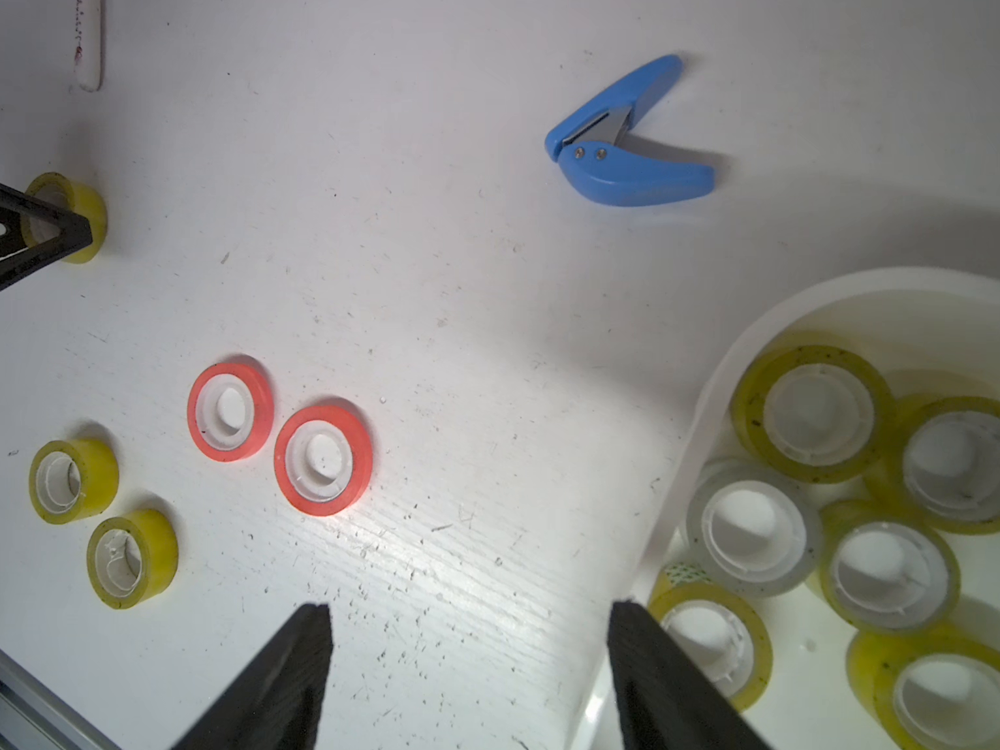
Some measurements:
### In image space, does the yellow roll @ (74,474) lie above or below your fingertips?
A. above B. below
A. above

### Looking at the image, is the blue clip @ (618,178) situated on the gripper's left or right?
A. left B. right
B. right

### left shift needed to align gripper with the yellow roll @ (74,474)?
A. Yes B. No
A. Yes

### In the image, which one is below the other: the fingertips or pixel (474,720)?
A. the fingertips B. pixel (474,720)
B. pixel (474,720)

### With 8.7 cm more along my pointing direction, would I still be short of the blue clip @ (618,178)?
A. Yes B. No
A. Yes

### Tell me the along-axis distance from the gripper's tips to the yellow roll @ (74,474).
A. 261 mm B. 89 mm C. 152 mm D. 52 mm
C. 152 mm

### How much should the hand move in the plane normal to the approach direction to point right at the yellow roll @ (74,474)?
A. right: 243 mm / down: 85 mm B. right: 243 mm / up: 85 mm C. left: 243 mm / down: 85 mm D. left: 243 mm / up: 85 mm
C. left: 243 mm / down: 85 mm

